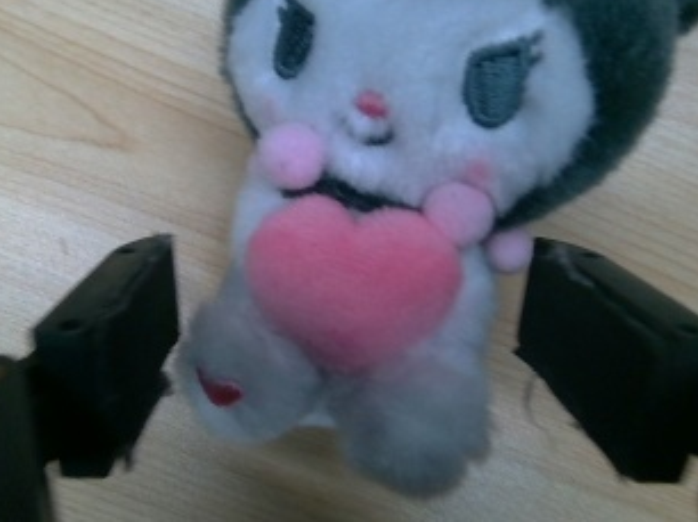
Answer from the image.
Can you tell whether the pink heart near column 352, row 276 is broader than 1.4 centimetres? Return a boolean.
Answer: True
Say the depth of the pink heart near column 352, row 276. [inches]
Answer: Maybe 2.6 inches.
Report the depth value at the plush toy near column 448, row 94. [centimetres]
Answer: Roughly 7.0 centimetres.
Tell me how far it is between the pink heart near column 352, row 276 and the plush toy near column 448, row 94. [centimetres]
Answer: The distance is about 2.9 centimetres.
